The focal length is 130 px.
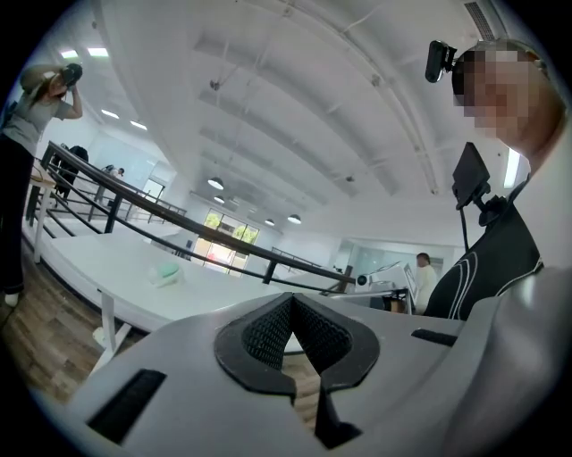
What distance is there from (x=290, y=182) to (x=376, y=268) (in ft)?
16.19

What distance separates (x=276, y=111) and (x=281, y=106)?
19.7 cm

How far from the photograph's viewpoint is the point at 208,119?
311.2cm

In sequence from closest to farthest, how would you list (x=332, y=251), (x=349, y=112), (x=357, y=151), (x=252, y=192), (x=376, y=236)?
(x=349, y=112), (x=357, y=151), (x=376, y=236), (x=332, y=251), (x=252, y=192)

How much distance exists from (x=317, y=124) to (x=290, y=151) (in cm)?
129.5

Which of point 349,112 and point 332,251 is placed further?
point 332,251

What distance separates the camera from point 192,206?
260.95 inches

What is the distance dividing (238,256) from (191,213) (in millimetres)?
3817

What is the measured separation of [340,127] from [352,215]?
3143 millimetres

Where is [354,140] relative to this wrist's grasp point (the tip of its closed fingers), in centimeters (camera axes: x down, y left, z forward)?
(-195.7, -141.7, 238.3)

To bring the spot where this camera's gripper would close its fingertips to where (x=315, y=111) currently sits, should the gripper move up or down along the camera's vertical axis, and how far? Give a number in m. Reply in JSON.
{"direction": "up", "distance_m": 2.266}

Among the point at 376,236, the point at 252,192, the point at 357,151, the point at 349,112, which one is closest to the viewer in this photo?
the point at 349,112

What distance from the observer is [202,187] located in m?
6.44

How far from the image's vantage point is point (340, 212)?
17.244 ft

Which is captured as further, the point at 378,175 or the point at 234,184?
the point at 234,184

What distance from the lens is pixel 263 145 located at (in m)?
3.89

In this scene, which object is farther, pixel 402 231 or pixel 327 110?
pixel 402 231

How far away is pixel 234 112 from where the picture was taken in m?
2.74

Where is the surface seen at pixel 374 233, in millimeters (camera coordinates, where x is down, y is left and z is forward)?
(189, -2623, 3736)

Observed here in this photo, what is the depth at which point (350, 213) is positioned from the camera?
4.76 meters

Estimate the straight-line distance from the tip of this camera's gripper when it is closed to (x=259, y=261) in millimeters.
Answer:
9104

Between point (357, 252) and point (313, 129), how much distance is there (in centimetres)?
523.6

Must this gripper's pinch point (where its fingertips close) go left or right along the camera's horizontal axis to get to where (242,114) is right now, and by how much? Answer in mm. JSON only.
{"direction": "left", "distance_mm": 1224}

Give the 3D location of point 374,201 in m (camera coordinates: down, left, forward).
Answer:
(-0.878, -2.856, 4.082)

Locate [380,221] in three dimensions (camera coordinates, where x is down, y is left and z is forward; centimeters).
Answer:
(-16.8, -279.1, 369.0)

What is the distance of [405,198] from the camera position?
316.4cm

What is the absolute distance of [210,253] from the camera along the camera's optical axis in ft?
24.87
